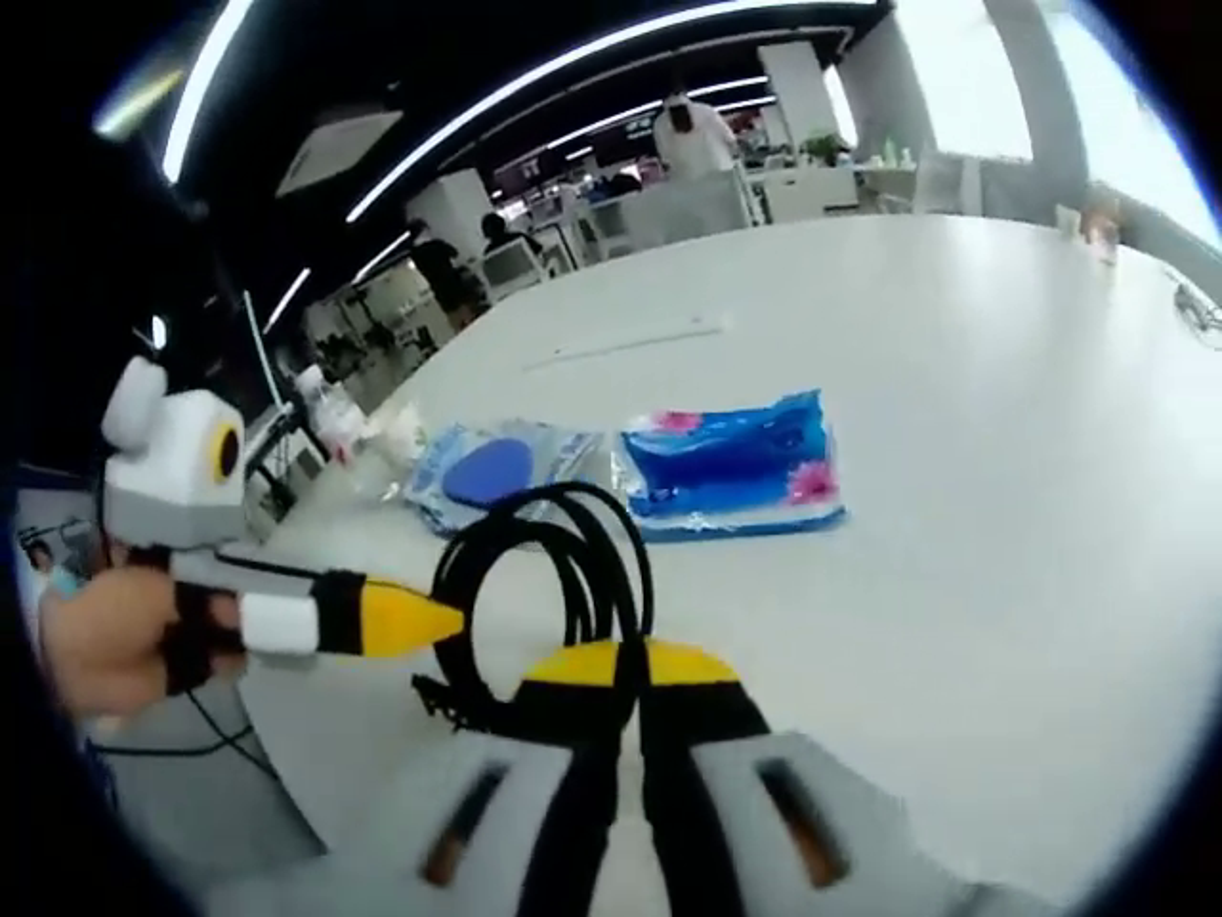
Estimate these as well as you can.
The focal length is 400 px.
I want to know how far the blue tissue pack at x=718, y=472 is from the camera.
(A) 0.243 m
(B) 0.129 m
(A)
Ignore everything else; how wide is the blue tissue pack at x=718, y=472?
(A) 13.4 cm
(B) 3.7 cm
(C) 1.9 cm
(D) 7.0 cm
(A)
